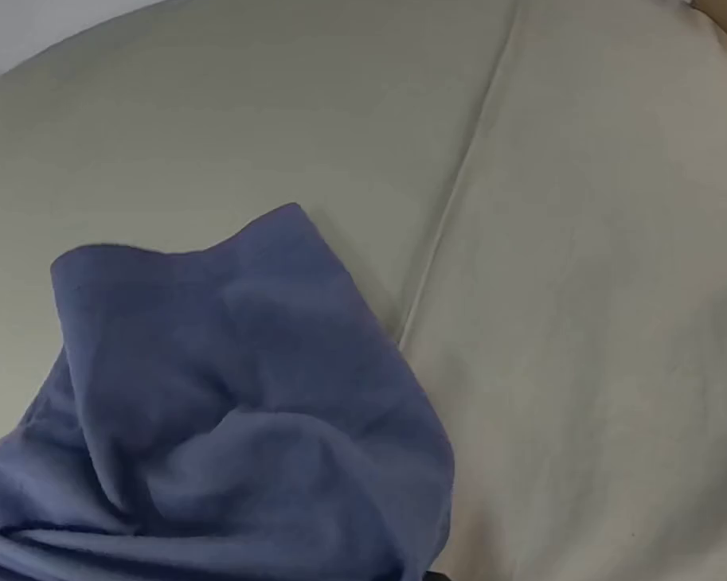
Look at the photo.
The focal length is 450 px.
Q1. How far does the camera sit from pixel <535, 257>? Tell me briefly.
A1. Roughly 6.5 in.

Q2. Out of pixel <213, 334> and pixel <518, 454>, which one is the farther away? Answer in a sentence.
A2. Pixel <213, 334> is further.

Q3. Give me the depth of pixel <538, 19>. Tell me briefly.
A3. 14.0 in.

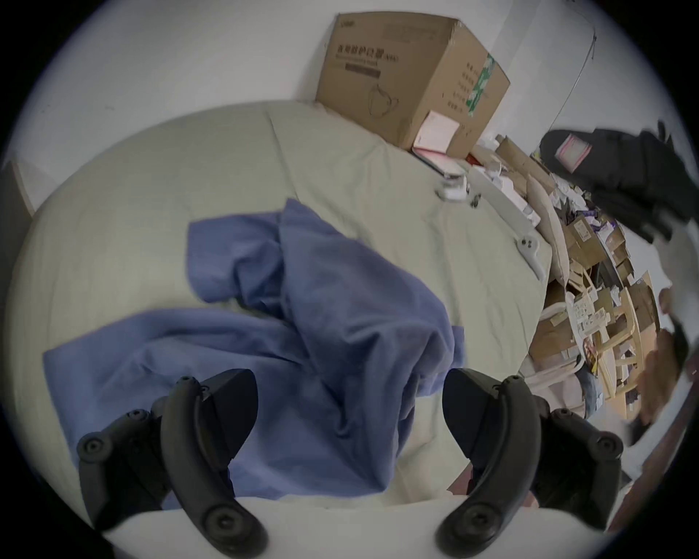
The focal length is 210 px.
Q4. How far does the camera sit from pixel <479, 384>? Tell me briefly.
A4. Roughly 2.7 in.

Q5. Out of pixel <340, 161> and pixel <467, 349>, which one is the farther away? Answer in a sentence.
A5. Pixel <340, 161> is further.

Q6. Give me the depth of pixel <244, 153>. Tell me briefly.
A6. 13.0 in.

